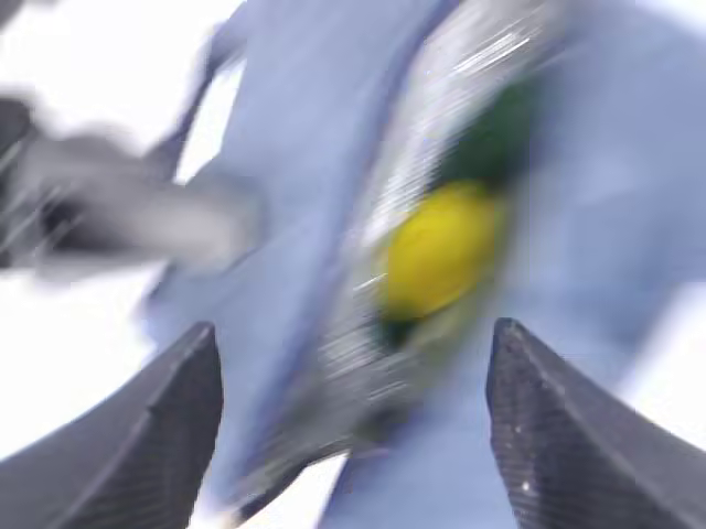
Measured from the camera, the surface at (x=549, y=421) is 9 centimetres away.
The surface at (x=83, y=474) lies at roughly 7 centimetres from the camera.
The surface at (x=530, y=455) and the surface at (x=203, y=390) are 6 centimetres apart.
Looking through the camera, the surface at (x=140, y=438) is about 8 centimetres away.
